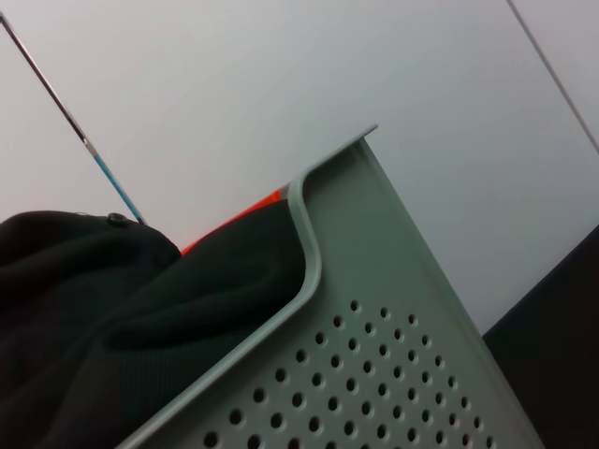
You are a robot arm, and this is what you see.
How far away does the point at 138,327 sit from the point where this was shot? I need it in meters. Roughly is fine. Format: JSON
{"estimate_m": 0.18}

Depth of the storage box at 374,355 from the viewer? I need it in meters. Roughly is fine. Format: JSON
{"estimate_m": 0.22}

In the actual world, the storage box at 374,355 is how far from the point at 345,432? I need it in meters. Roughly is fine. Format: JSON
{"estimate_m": 0.03}

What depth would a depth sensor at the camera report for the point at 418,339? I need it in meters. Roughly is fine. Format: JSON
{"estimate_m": 0.23}

